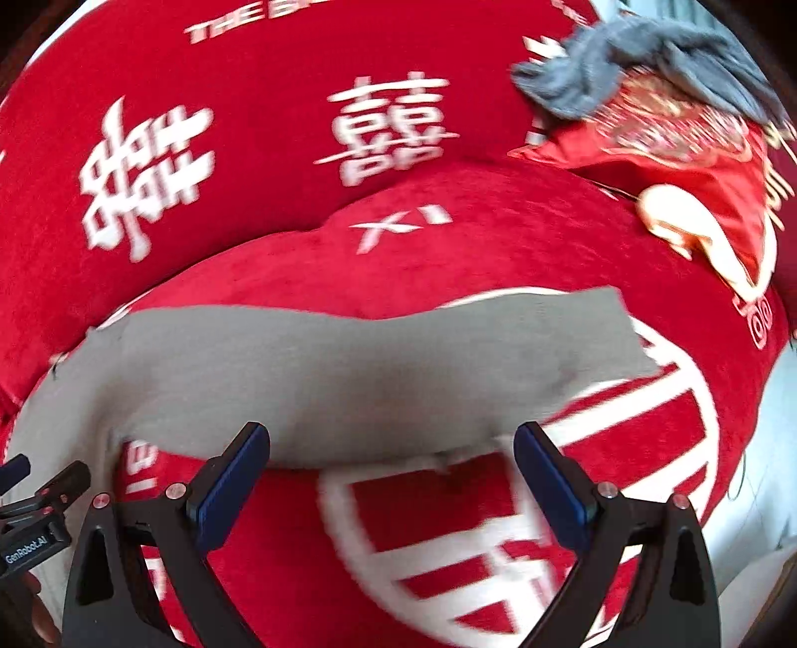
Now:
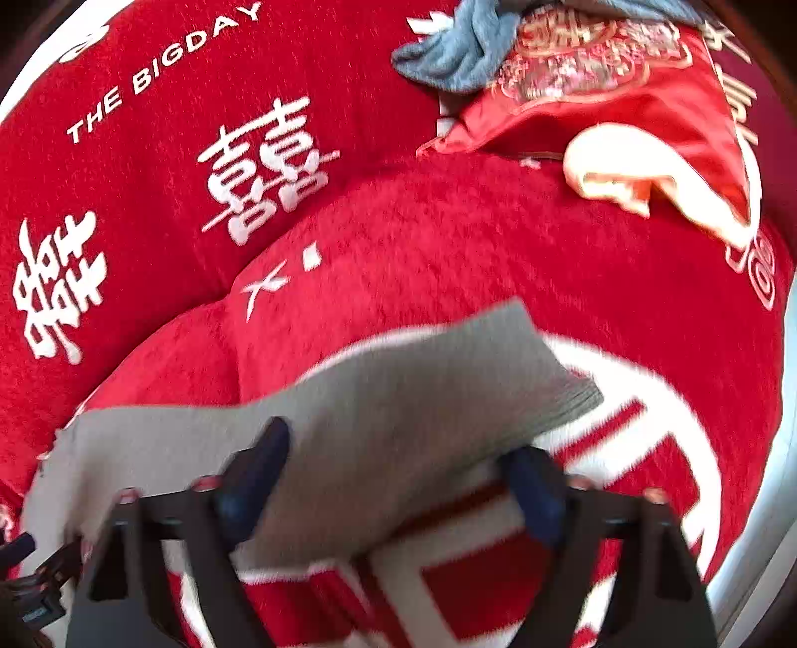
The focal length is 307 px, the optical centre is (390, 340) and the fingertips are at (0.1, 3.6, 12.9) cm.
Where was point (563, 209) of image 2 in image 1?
[635, 236]
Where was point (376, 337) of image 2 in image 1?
[516, 289]
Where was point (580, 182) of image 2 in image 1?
[652, 223]
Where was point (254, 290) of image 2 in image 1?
[374, 228]
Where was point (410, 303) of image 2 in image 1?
[537, 271]
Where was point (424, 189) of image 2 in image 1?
[529, 188]
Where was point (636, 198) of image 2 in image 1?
[684, 245]
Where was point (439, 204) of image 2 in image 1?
[544, 204]
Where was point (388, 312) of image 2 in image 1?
[521, 273]
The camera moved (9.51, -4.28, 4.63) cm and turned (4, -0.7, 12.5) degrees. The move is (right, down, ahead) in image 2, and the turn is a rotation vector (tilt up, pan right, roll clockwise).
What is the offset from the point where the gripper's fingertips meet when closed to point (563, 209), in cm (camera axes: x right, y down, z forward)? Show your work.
In image 1: (635, 236)
Lens distortion: too large to triangulate
Depth by eye ≈ 17.0 cm
Right of the camera ≈ 11.7 cm
Down from the camera ≈ -8.9 cm
Offset = (right, down, depth) − fingertips = (11.7, -8.9, 17.0) − (0.1, 3.6, 12.9) = (11.6, -12.5, 4.1) cm
Between the fingers? no
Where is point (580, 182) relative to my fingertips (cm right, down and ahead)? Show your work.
In image 1: (652, 223)
Lens distortion: too large to triangulate
Depth by eye ≈ 14.5 cm
Right of the camera ≈ 11.8 cm
Down from the camera ≈ -9.8 cm
Offset = (right, down, depth) − fingertips = (11.8, -9.8, 14.5) − (0.1, 3.6, 12.9) = (11.7, -13.4, 1.6) cm
Between the fingers? no
